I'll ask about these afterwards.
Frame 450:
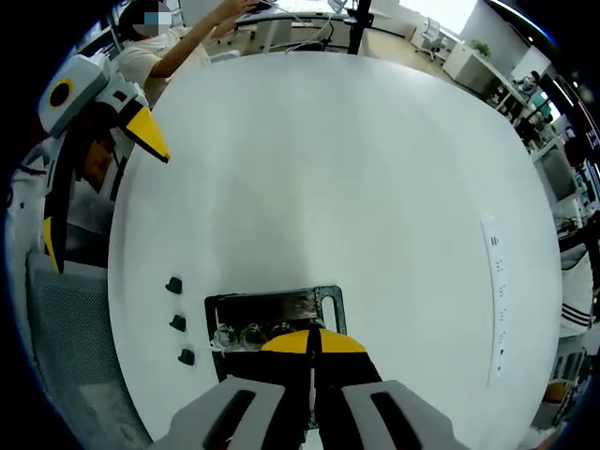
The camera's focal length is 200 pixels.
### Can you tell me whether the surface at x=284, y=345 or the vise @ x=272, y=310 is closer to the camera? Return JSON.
{"result": "surface at x=284, y=345"}

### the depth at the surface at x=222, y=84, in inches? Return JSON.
{"result_in": 10.6}

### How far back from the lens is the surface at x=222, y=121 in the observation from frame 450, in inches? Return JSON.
{"result_in": 9.5}

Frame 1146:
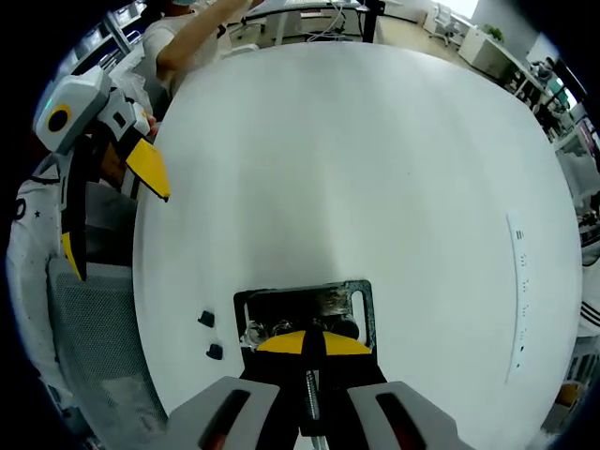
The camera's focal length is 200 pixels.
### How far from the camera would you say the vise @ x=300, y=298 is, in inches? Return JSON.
{"result_in": 5.9}

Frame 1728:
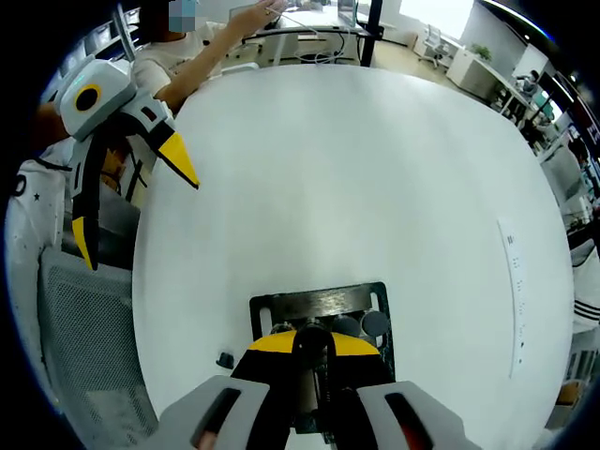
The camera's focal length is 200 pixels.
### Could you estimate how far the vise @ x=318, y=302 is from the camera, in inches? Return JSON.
{"result_in": 6.0}

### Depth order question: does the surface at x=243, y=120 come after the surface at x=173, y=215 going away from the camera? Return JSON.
{"result": true}

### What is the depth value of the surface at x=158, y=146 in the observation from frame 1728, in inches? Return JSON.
{"result_in": 4.4}

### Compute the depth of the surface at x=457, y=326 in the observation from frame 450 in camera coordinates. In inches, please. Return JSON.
{"result_in": 7.5}

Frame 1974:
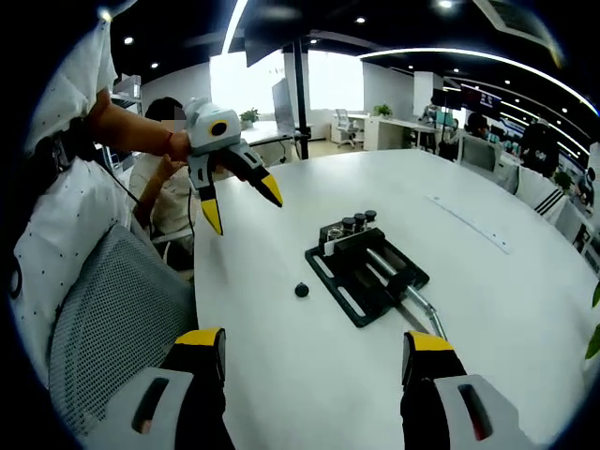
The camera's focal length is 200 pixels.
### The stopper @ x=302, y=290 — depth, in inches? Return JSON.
{"result_in": 10.0}

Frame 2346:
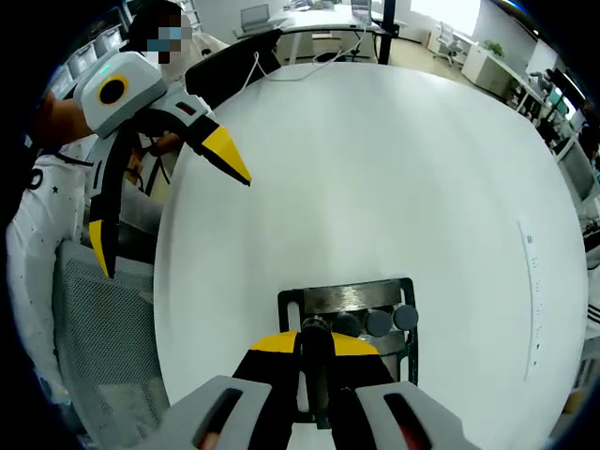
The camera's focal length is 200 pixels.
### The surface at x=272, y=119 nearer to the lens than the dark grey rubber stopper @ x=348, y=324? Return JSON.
{"result": false}

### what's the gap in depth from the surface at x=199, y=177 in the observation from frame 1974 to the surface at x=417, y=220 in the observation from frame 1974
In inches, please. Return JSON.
{"result_in": 5.9}

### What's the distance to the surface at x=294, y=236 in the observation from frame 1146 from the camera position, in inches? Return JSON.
{"result_in": 8.1}

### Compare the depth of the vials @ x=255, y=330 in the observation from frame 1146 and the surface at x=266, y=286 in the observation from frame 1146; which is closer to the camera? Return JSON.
{"result": "vials @ x=255, y=330 in the observation from frame 1146"}

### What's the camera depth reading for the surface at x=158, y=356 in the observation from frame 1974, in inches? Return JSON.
{"result_in": 6.1}

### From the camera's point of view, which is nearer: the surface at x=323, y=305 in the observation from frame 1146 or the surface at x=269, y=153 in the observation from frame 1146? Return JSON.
{"result": "surface at x=323, y=305 in the observation from frame 1146"}

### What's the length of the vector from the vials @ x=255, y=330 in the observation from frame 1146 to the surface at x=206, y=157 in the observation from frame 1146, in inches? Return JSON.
{"result_in": 9.0}

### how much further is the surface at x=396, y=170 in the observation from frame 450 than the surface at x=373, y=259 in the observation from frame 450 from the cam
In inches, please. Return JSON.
{"result_in": 1.3}

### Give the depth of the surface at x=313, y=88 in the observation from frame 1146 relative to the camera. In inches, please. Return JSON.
{"result_in": 9.8}

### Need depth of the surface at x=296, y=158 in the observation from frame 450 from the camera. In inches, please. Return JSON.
{"result_in": 9.1}

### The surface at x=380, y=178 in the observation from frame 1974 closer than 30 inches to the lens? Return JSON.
{"result": true}

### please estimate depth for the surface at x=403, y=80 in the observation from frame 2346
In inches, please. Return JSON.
{"result_in": 12.5}

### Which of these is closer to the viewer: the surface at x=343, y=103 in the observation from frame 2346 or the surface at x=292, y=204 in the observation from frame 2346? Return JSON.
{"result": "surface at x=292, y=204 in the observation from frame 2346"}

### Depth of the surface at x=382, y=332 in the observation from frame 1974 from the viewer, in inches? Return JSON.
{"result_in": 8.2}

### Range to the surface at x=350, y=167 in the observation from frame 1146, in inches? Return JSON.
{"result_in": 8.5}

